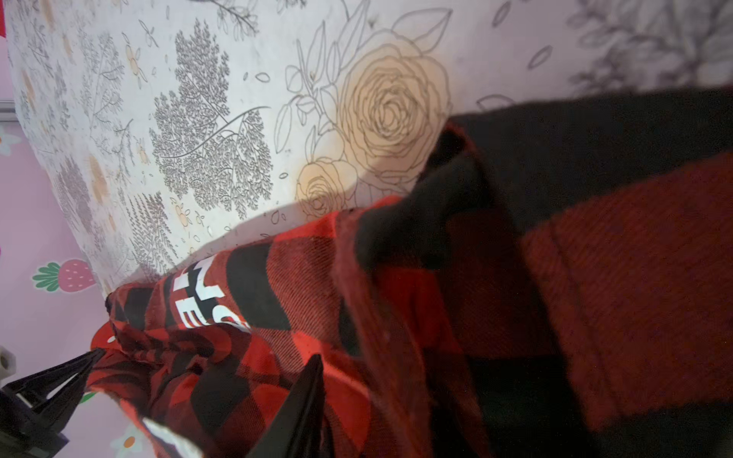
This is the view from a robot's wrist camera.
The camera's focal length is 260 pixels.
farther object (the spot at (x=206, y=274) | the spot at (x=137, y=134)) - the spot at (x=137, y=134)
farther object (the spot at (x=122, y=397) | the spot at (x=328, y=30)) - the spot at (x=122, y=397)
farther object (the spot at (x=126, y=334) | the spot at (x=316, y=58)) - the spot at (x=126, y=334)
measured depth of the spot at (x=66, y=110) - 28.6cm
spatial distance the spot at (x=126, y=334) to the spot at (x=122, y=397) - 9.9cm
3D distance between the spot at (x=316, y=58) and the spot at (x=66, y=110) - 37.7cm
the spot at (x=328, y=30) to the spot at (x=206, y=274) straight line - 13.7cm
